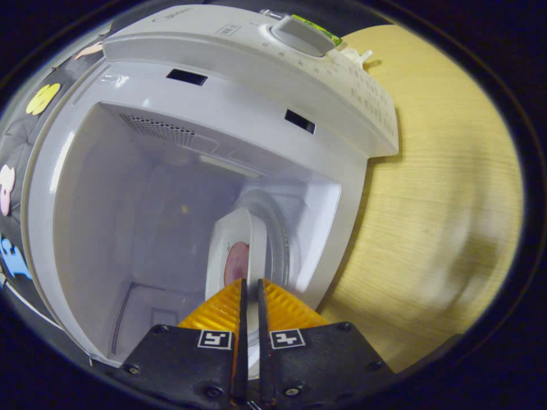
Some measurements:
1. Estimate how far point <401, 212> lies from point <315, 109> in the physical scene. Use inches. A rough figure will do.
around 4 inches
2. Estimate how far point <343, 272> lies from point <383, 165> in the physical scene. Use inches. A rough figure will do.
around 4 inches
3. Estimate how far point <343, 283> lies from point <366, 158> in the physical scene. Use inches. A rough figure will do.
around 5 inches
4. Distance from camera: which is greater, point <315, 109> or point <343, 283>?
point <343, 283>
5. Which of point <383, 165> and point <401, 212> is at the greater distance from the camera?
point <383, 165>
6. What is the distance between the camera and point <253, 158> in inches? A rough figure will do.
around 5 inches
